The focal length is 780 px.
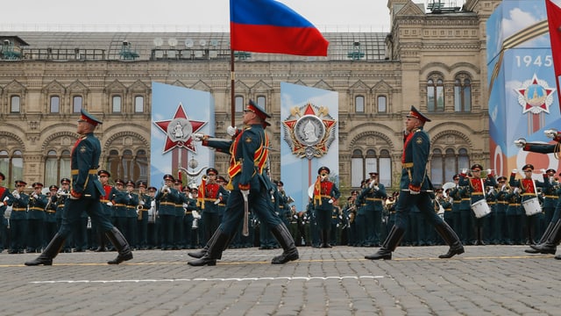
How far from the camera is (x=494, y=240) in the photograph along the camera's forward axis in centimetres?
2055

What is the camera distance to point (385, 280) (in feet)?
26.4

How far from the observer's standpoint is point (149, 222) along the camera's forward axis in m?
21.3

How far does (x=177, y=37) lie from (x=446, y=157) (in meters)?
21.0

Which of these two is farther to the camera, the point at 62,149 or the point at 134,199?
the point at 62,149

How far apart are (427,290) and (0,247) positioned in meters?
15.0

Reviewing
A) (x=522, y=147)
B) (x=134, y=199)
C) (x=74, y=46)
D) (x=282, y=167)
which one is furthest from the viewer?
(x=74, y=46)

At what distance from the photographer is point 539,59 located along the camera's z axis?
1432 inches

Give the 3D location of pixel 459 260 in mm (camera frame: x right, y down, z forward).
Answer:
(2622, 1494, 11344)

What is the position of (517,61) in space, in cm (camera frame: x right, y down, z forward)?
(1109, -449, 3628)

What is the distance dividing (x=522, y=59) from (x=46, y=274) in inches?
1211

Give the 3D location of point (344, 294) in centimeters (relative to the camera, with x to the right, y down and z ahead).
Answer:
(56, 119, 679)

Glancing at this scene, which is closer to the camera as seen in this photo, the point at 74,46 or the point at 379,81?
the point at 379,81

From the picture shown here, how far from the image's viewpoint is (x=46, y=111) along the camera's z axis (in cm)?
4481

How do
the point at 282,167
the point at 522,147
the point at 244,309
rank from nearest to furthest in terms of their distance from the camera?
the point at 244,309, the point at 522,147, the point at 282,167

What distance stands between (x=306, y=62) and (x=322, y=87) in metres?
1.69

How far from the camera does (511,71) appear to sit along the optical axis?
3631 cm

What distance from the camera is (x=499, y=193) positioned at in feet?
68.5

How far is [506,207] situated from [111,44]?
37962 mm

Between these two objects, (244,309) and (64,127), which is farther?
(64,127)

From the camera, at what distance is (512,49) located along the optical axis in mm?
36312

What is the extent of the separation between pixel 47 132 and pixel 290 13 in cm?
3396

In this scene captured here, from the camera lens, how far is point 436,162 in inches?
1737
